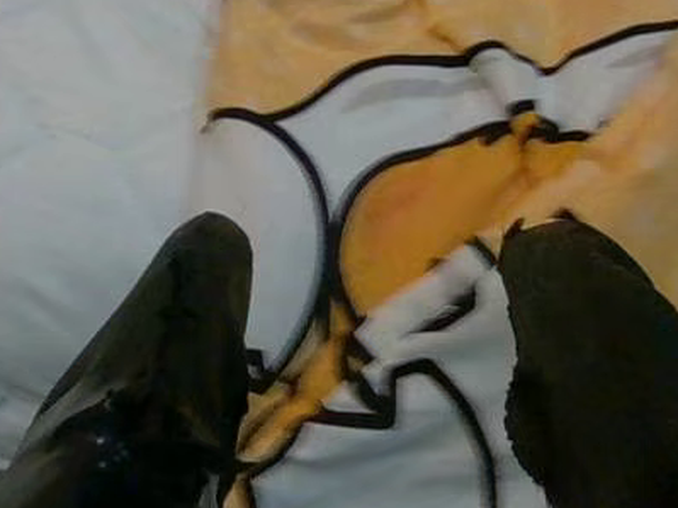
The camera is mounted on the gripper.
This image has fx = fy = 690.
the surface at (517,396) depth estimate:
9.4 cm.
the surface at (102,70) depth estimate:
33.0 cm.
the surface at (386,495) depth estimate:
25.0 cm.
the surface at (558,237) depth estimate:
9.4 cm.
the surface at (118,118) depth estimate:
31.5 cm.
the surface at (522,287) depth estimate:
9.6 cm.
